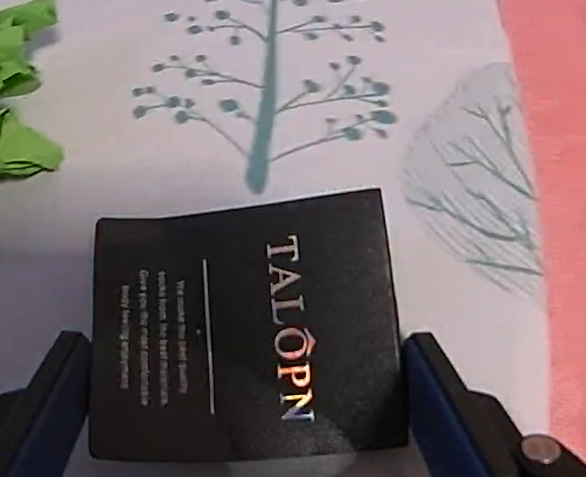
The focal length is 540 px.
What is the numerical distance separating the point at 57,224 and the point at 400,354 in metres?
0.106

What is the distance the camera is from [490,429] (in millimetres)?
87

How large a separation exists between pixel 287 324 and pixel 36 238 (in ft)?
0.276

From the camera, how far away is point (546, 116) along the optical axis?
32.0 cm

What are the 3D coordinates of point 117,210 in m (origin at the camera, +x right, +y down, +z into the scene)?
(-0.052, -0.008, 0.155)

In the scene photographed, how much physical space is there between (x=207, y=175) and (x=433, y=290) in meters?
0.073

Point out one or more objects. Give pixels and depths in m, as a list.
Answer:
- box (245, 324): 0.123 m
- cloth (315, 15): 0.186 m

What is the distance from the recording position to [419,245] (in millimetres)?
147

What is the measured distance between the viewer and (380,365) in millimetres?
119

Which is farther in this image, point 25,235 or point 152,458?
point 25,235

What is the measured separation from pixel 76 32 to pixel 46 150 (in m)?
0.064

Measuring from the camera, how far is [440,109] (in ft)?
0.544

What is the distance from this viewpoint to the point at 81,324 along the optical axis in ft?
0.460

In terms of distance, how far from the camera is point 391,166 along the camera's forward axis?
158 mm

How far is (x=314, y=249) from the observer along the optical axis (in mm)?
127

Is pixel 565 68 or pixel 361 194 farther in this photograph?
pixel 565 68

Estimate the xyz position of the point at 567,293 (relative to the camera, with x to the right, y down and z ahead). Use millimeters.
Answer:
(153, 32, 273)
